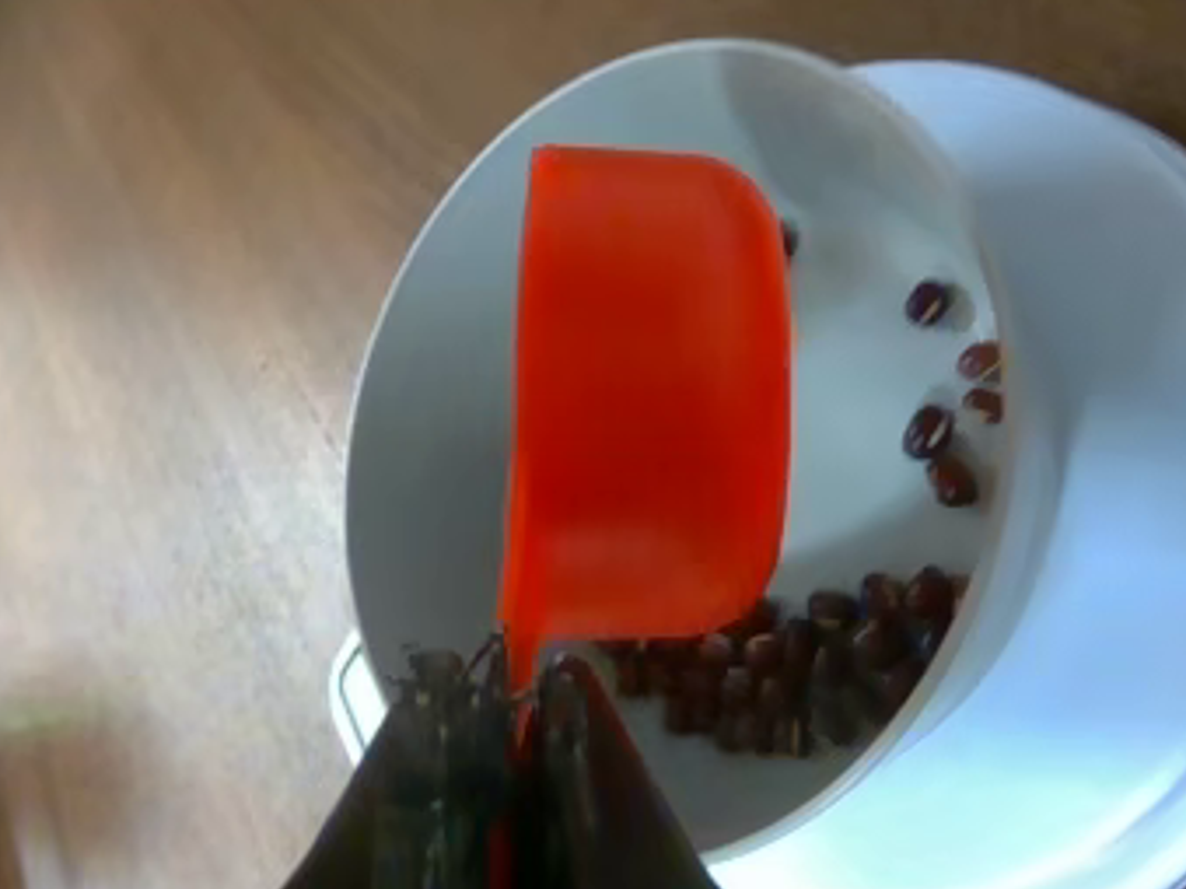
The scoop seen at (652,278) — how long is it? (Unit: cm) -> 4.4
